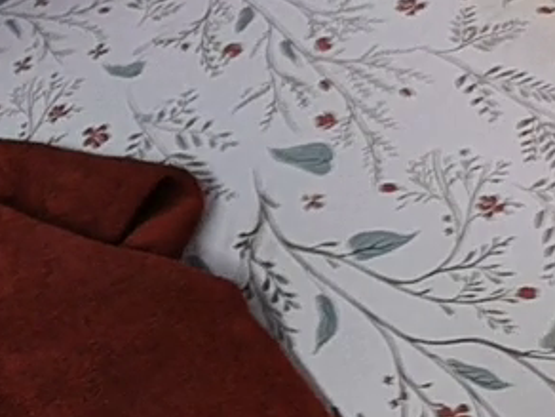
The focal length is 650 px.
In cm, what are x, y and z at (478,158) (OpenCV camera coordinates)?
(10.1, -2.6, 31.7)

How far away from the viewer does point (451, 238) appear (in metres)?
0.30

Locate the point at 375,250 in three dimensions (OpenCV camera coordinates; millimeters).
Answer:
(46, 19, 300)

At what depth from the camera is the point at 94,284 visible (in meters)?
0.28

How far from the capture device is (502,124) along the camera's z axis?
0.33 m

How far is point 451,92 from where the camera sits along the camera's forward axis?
1.112 feet

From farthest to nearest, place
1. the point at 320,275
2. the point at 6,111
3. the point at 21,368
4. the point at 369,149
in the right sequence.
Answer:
1. the point at 6,111
2. the point at 369,149
3. the point at 320,275
4. the point at 21,368

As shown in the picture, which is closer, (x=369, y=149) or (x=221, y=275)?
(x=221, y=275)

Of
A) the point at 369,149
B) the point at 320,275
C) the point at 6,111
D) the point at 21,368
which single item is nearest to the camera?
the point at 21,368

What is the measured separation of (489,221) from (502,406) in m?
0.09

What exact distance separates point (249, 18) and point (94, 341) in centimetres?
21.8

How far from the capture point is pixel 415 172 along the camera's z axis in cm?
31.8

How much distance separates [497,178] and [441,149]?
0.03 meters

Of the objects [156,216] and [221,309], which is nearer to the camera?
[221,309]

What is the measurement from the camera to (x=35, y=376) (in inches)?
10.34

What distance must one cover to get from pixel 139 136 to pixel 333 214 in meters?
0.12

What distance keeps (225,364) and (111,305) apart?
0.183 ft

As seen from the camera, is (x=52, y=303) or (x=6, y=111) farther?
(x=6, y=111)

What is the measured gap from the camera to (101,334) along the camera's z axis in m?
0.27

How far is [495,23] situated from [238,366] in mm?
246

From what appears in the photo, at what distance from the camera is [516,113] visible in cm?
32.7

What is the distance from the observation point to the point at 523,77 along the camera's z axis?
33.9 cm

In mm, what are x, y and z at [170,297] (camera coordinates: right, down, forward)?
(-47, 38, 276)
